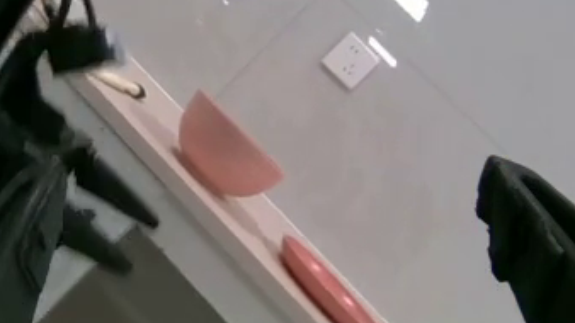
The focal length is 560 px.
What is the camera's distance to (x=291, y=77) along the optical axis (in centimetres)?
116.0

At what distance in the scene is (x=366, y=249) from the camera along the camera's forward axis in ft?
3.652

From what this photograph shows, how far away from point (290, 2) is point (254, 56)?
134 mm

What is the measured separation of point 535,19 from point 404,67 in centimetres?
25.7

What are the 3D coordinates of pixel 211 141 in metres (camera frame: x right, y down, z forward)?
(-0.082, -0.020, 0.591)

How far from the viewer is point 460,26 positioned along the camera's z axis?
3.716ft

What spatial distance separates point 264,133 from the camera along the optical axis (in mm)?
1148

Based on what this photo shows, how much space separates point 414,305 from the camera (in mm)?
1095

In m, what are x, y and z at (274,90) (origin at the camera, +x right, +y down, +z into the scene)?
(-0.030, -0.145, 1.161)

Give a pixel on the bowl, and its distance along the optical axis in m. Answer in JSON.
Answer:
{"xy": [232, 152], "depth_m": 0.588}

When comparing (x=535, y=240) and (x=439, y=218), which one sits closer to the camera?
(x=535, y=240)

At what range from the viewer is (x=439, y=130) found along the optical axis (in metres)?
1.120

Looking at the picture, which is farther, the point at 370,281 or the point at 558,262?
the point at 370,281

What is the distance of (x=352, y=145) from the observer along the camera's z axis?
3.720ft

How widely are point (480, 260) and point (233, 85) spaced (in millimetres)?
600

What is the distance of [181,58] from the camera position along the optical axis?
1.193 m

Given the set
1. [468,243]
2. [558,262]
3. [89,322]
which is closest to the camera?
[558,262]

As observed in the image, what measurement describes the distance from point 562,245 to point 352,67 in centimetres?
107.0
